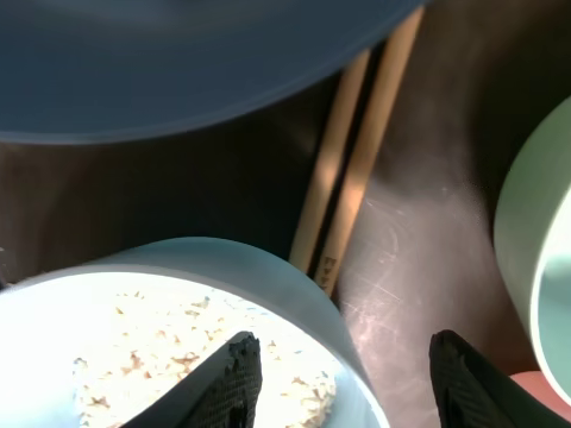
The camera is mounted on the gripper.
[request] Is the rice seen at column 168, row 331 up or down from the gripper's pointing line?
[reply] down
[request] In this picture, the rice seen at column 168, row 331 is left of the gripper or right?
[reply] left
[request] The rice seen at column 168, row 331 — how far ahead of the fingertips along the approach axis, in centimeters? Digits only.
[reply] 3.4
